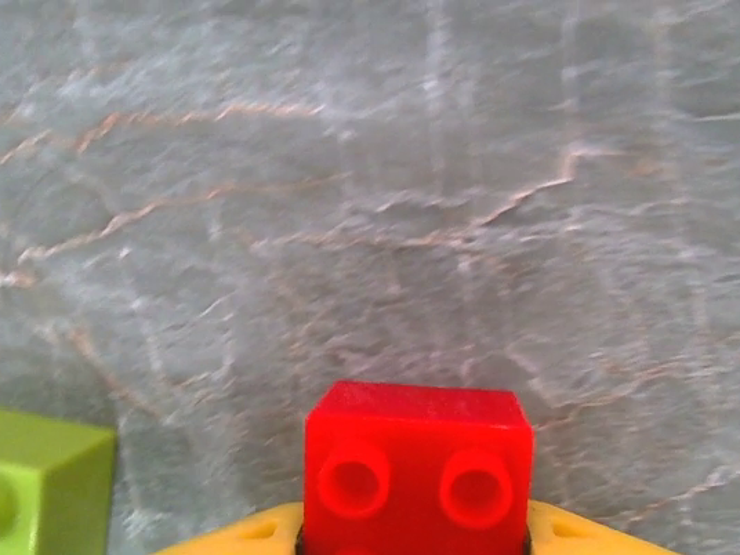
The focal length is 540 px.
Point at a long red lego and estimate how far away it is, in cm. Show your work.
Pixel: (414, 518)
Opposite edges: (304, 502), (525, 516)
Span in pixels = √((525 - 304)² + (516 - 502)²) = 221 px
Physical span ≈ 3.1 cm
Distance = focal length × physical span / span in pixels = 540 × 3.1 / 221 = 7.6 cm
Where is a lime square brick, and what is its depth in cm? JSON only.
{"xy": [40, 472], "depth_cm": 8.0}
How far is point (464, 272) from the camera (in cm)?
9.0
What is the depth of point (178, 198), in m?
0.090
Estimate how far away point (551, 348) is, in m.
0.090
